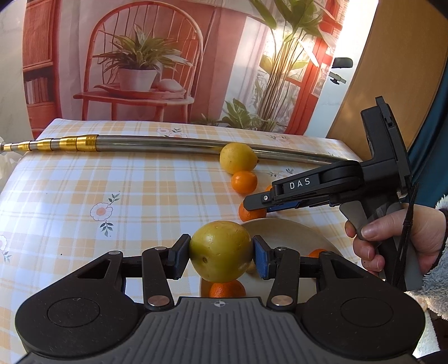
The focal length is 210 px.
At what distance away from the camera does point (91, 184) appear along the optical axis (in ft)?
0.868

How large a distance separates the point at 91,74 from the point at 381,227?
2.777 feet

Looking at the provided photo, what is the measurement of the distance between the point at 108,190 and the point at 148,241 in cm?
10.2

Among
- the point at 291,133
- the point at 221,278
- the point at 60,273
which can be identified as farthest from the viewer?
the point at 291,133

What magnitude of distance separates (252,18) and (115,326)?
0.777m

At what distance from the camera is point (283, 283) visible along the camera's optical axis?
0.070m

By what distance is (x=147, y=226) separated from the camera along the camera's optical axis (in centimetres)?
24.2

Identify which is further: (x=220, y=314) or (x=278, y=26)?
(x=278, y=26)

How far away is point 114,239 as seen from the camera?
0.707 feet

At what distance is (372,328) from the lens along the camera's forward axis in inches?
1.44

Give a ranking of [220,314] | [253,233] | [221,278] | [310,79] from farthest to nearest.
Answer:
[310,79] → [253,233] → [221,278] → [220,314]

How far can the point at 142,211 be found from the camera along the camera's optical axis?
256 millimetres

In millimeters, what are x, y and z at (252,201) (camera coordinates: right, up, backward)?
(37, -15, -231)

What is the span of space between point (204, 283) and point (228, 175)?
0.674 feet

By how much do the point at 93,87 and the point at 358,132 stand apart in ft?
3.200

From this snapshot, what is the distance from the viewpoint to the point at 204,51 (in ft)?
1.943

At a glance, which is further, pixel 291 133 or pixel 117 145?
pixel 291 133

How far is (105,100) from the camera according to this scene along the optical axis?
640 millimetres

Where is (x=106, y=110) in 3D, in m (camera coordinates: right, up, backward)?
(-0.425, 0.295, -0.669)

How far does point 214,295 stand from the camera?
0.169 m

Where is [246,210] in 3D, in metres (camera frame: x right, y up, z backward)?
(0.032, -0.027, -0.256)

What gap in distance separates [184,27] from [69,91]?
47.7cm
